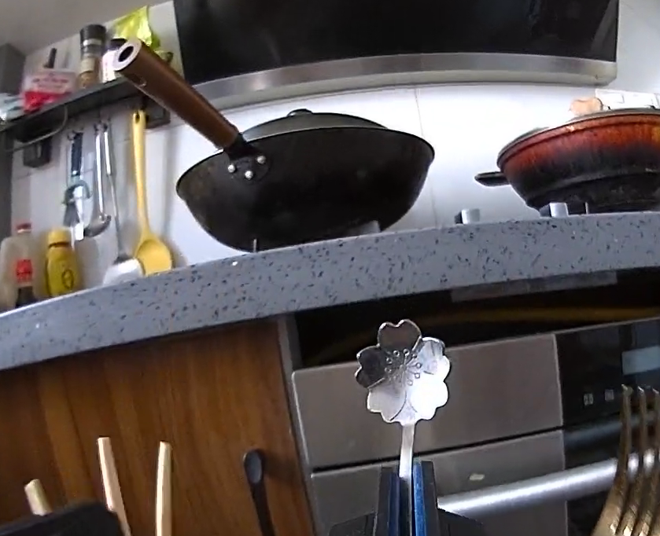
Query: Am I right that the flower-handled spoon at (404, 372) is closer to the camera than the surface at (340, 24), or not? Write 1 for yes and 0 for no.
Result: 1
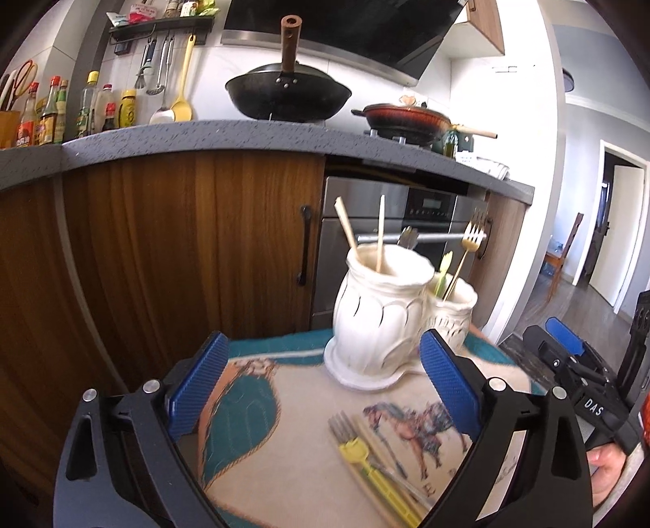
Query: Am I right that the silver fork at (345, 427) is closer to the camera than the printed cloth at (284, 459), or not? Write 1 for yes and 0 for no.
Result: 0
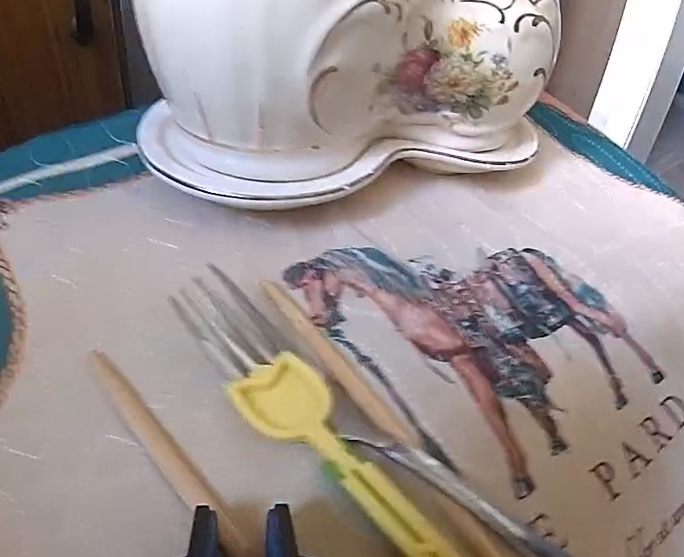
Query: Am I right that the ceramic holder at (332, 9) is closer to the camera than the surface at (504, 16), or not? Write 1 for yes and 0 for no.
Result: 1
